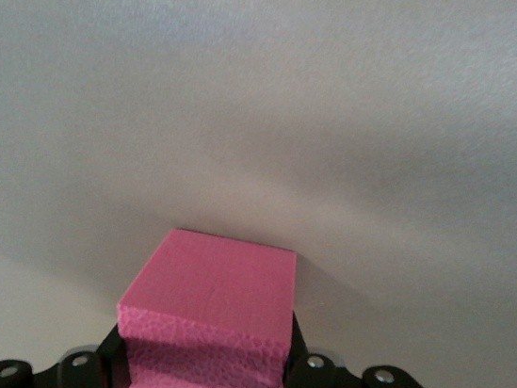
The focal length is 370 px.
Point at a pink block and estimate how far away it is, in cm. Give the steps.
Pixel: (205, 313)
Endpoints: (119, 325), (291, 325)
Size in the image = 291 − 119 = 172 px
Real size ≈ 6.0 cm
Depth = focal length × real size / size in the image = 370 × 6.0 / 172 = 12.9 cm
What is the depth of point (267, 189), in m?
0.16
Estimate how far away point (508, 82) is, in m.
0.13
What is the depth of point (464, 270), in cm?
15.6
